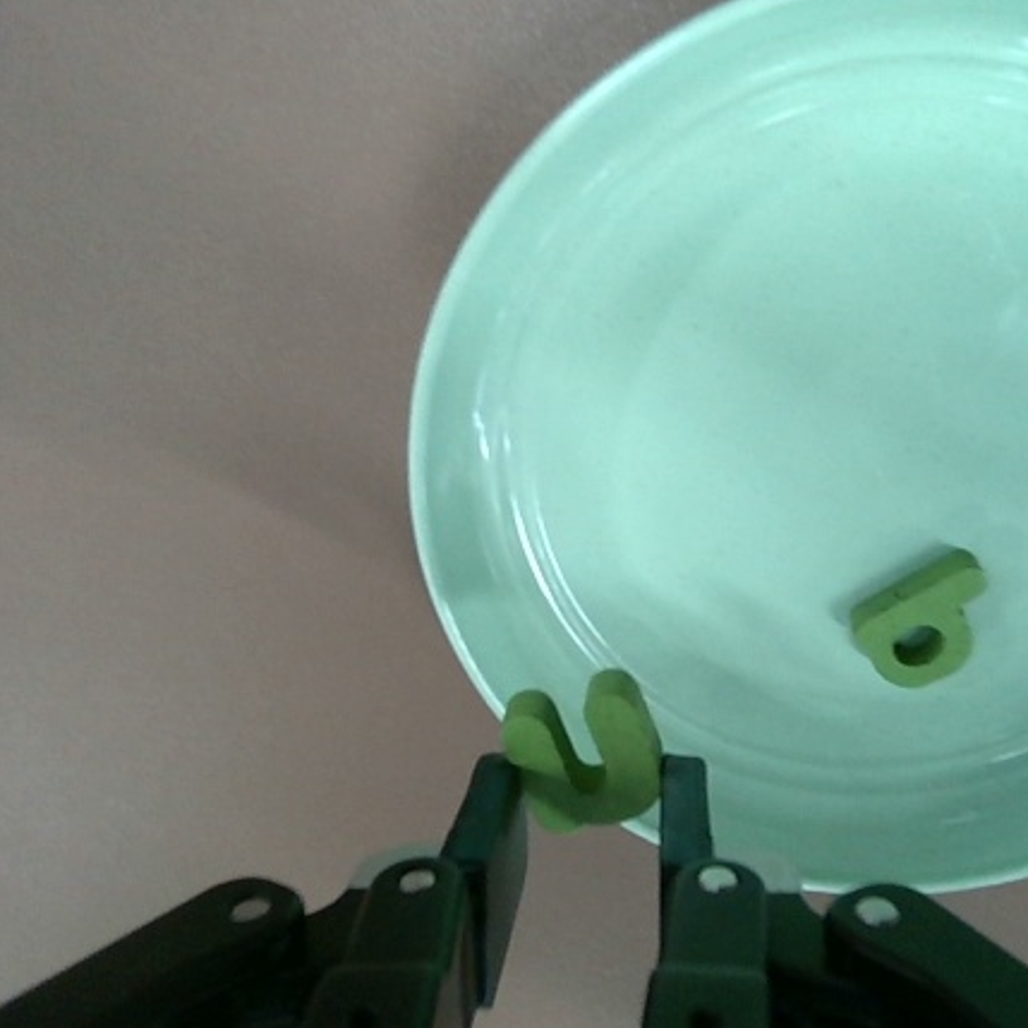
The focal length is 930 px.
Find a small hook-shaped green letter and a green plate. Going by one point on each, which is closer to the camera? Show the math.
Small hook-shaped green letter: pixel (573, 794), depth ~ 15.1 cm
Green plate: pixel (988, 255), depth ~ 18.7 cm
Depths: 15.1 < 18.7
Closer to the camera: small hook-shaped green letter
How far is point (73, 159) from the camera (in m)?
0.196
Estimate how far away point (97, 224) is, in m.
0.201
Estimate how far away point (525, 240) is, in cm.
17.6
